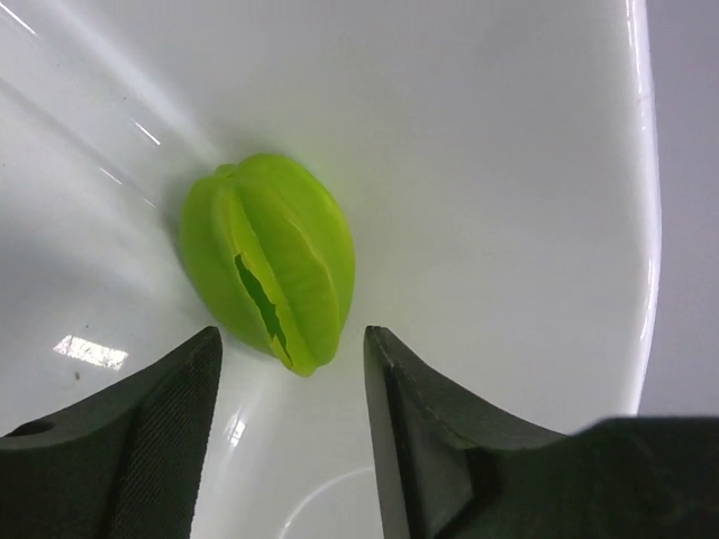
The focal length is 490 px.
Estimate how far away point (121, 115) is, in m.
0.161
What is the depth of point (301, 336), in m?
0.179
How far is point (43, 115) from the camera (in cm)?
14.4
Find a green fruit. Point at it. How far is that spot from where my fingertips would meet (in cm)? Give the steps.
Where the fingertips would meet: pixel (291, 336), depth ≈ 14.9 cm
Green fruit: pixel (266, 244), depth ≈ 15.7 cm
Forward = object depth - fingertip depth = 15.7 - 14.9 = 0.8 cm
Right of the fingertips ≈ -0.8 cm
Down from the fingertips ≈ -2.9 cm
Straight-line distance = √(forward² + right² + down²) = √(0.8² + (-0.8)² + (-2.9)²) = 3.1 cm
